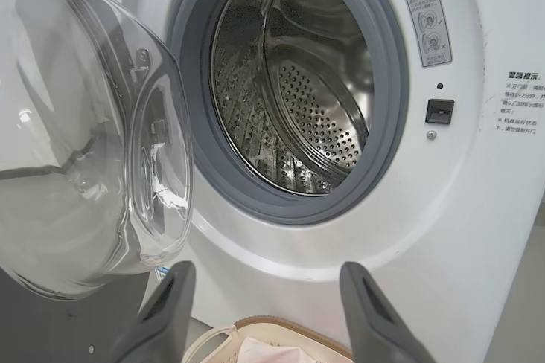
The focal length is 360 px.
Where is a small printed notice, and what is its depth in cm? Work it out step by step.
Pixel: (526, 88)
Edge pixels: (518, 133), (529, 72)
Apparent span = sqrt((529 - 518)^2 + (133 - 72)^2) = 62 px
Real span ≈ 4.7 cm
Distance = focal length * real span / apparent span = 360 * 4.7 / 62 = 27.3 cm
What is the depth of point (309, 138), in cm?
74.7
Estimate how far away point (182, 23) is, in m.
0.457
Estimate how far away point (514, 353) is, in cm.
60.4
